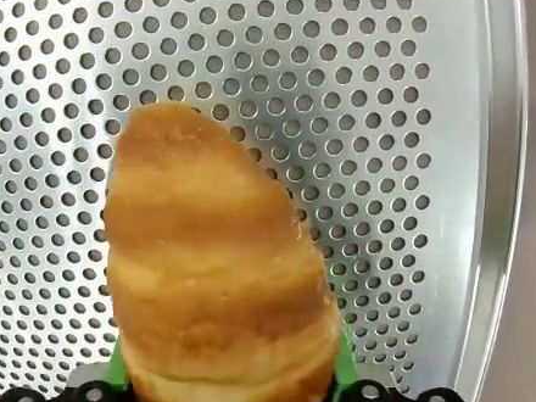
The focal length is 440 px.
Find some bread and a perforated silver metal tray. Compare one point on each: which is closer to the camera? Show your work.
Bread: pixel (225, 313), depth ≈ 9.4 cm
Perforated silver metal tray: pixel (347, 37), depth ≈ 11.6 cm
Compare the depths: 9.4 < 11.6
Closer to the camera: bread
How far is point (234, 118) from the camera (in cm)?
12.6
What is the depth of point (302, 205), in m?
0.135
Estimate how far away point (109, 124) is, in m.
0.130
